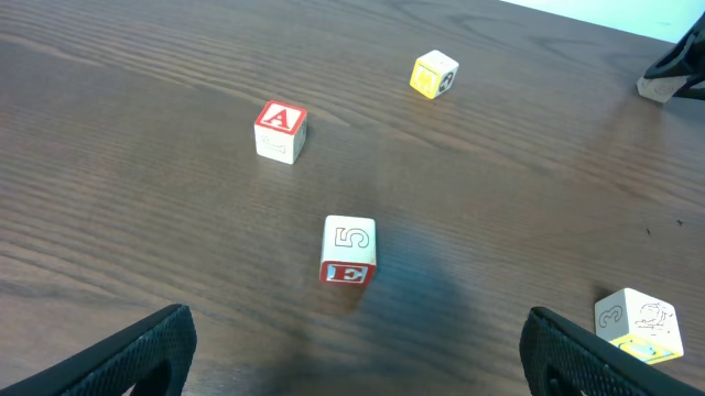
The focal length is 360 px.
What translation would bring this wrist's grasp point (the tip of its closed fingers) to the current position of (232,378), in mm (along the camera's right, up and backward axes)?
(-62, -59, -87)

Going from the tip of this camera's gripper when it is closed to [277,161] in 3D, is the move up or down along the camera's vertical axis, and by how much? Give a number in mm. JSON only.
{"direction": "up", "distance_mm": 62}

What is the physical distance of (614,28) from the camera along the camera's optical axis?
1.743ft

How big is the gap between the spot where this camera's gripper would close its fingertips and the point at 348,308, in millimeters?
121

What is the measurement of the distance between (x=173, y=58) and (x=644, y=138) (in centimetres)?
47.2

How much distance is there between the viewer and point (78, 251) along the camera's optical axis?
20.8 centimetres

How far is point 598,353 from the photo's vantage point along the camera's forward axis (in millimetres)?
68

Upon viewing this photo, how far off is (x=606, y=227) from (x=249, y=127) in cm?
29.7

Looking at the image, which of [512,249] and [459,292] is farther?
[512,249]

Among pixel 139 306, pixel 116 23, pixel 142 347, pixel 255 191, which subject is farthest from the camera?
pixel 116 23

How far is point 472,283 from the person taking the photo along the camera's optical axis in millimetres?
235

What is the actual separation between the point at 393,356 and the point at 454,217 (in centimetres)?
11.2

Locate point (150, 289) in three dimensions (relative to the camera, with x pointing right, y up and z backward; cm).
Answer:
(-11.6, -5.2, -20.2)

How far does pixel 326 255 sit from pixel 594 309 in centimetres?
18.5

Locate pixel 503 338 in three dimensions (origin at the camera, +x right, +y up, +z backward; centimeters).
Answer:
(9.0, -8.5, -21.6)

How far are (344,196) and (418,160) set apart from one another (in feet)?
0.246

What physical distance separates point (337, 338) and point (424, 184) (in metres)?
0.136

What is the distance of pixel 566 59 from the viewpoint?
440mm

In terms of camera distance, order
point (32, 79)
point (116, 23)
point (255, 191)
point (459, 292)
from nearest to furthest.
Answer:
1. point (459, 292)
2. point (255, 191)
3. point (32, 79)
4. point (116, 23)

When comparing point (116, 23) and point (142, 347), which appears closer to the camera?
point (142, 347)

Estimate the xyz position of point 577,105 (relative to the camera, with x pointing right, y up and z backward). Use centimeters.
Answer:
(24.0, 10.1, -38.3)

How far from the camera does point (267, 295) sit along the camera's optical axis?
0.688ft

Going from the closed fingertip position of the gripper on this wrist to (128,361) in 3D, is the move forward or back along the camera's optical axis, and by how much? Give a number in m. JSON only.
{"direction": "back", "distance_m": 0.026}

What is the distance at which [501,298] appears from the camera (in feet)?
0.760

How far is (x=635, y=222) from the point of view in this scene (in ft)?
0.954

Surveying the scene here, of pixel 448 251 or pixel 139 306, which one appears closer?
pixel 139 306

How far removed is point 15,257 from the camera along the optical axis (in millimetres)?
201
